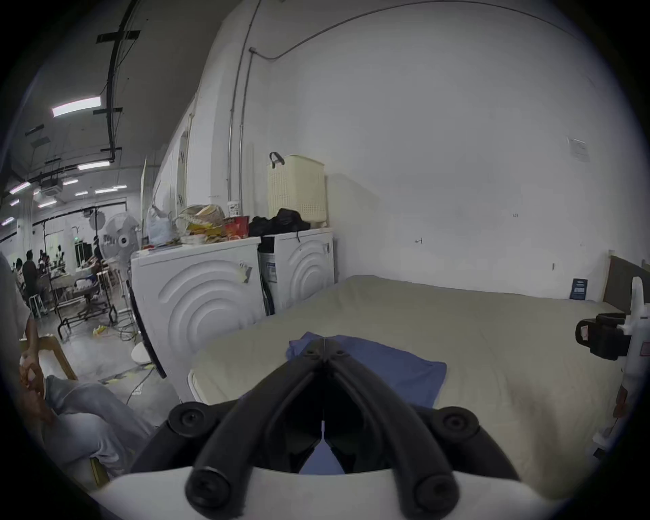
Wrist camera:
Can you see whether pixel (x=212, y=291) or pixel (x=281, y=163) is farther from the camera?
A. pixel (x=281, y=163)
B. pixel (x=212, y=291)
Answer:
A
I'd like to know the distance between pixel (x=377, y=127) and pixel (x=258, y=370).
A. 88 centimetres
B. 154 centimetres
Answer:
B
Give me the direct distance from pixel (x=388, y=359) to pixel (x=212, y=291).
A. 21 centimetres
B. 120 centimetres
C. 38 centimetres
D. 67 centimetres
Answer:
D
Which of pixel (x=388, y=359) and pixel (x=377, y=127) is the camera farther from?
A. pixel (x=377, y=127)
B. pixel (x=388, y=359)
Answer:
A
Distance of pixel (x=177, y=311) from the lens?
A. 192 centimetres
B. 55 centimetres
C. 103 centimetres
Answer:
B
Depth of pixel (x=421, y=283) from the viewer?
A. 119 centimetres
B. 335 centimetres
C. 199 centimetres
Answer:
A
Report the point-to-point distance between pixel (x=421, y=283) and pixel (x=281, y=163).
A. 69 centimetres
B. 123 centimetres
C. 216 centimetres
D. 39 centimetres
Answer:
B
please estimate depth for pixel (x=258, y=370)
A. 46 centimetres
B. 28 centimetres
Answer:
A
